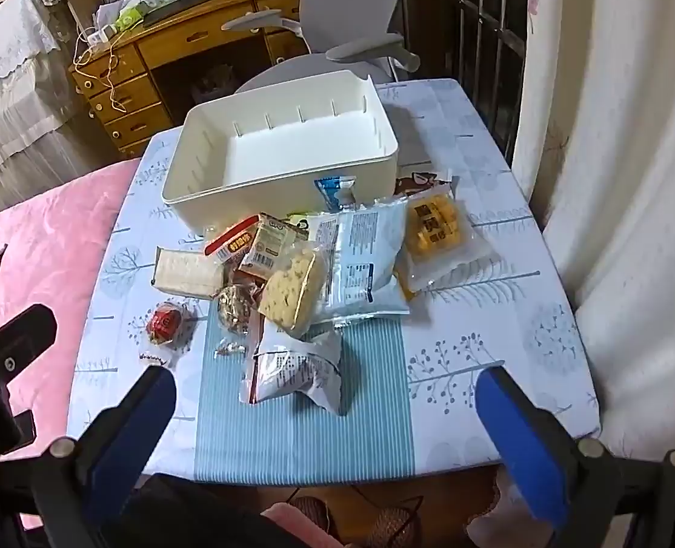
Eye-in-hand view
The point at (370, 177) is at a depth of 447 mm.
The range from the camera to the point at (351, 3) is 883 mm.
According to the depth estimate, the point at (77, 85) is 1119 mm from the camera.
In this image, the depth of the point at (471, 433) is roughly 331 mm.
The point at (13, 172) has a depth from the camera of 1239 mm.
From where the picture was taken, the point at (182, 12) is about 1066 mm away.
